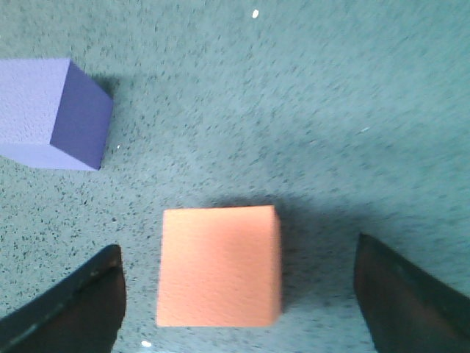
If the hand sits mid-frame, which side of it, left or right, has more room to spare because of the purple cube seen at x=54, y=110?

right

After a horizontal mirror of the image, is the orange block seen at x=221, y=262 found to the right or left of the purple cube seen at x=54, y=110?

left

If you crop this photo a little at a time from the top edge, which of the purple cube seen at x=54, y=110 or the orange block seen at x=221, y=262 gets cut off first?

the purple cube

